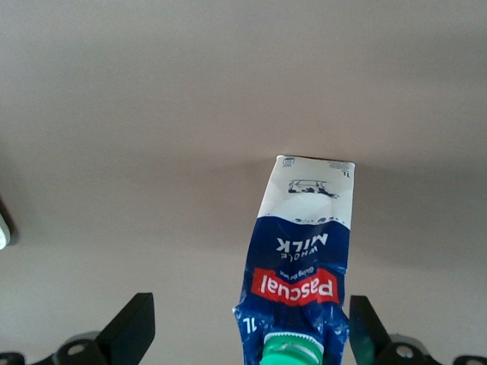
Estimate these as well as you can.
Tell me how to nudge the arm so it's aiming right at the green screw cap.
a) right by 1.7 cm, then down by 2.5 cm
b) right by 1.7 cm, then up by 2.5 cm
a)
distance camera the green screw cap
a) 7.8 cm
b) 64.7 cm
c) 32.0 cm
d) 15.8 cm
d)
